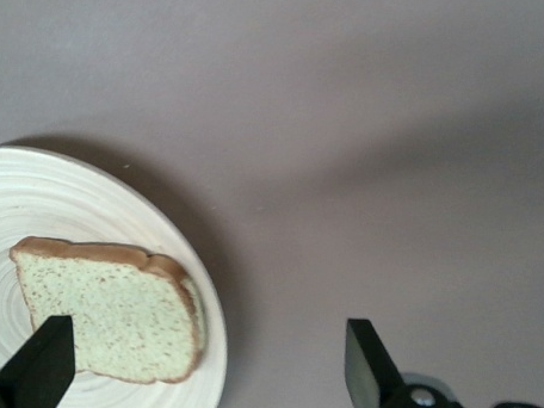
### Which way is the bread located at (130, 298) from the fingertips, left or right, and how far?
Left 6.8 cm.

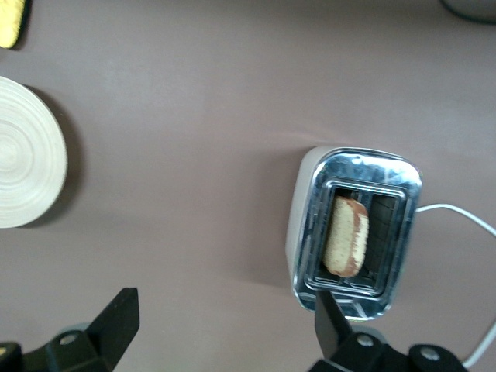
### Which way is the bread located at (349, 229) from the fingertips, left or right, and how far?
Right 14.2 cm.

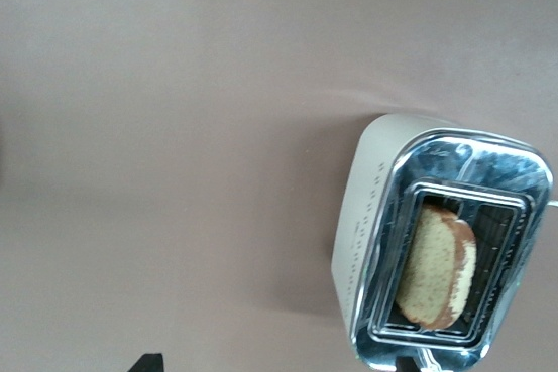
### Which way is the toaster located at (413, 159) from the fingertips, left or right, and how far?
Right 9.9 cm.

